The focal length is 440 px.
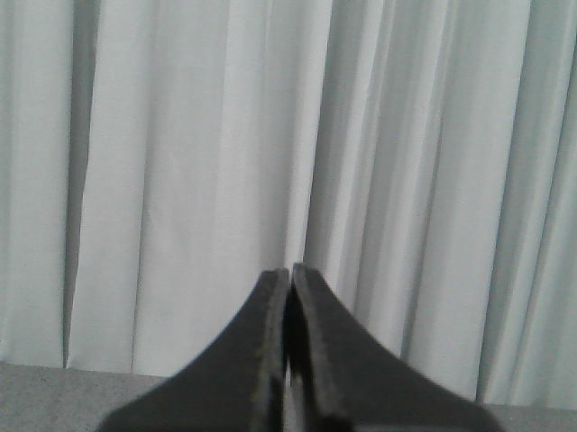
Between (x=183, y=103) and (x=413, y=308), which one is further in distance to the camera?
(x=413, y=308)

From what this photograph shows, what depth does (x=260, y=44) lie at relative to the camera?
2.119ft

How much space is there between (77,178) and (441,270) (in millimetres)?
581

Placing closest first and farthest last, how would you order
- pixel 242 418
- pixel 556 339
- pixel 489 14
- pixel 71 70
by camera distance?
pixel 242 418
pixel 71 70
pixel 489 14
pixel 556 339

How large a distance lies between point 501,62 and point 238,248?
1.682 ft

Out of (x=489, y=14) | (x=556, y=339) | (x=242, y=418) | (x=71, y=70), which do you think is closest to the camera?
(x=242, y=418)

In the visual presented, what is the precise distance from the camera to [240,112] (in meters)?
0.643

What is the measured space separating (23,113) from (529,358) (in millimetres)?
854

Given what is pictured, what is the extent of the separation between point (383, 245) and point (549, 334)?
33.5 cm

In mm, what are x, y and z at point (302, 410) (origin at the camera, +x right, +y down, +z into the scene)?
(2, 38, 80)

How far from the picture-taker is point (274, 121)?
26.52 inches

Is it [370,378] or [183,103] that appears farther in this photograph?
[183,103]

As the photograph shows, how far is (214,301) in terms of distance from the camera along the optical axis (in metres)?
0.659

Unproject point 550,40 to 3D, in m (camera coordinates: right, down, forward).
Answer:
(0.426, -0.253, 0.727)

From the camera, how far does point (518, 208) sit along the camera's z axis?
0.745m

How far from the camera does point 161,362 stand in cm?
65.2

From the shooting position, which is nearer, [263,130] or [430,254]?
[263,130]

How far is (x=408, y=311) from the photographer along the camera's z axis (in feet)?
2.449

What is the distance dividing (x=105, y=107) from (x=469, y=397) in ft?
2.337

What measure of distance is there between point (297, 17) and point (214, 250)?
0.372 m

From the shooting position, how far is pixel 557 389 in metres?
0.802

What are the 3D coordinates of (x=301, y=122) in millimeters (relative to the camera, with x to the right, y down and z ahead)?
(18, -110, 663)

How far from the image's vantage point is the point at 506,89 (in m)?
0.710
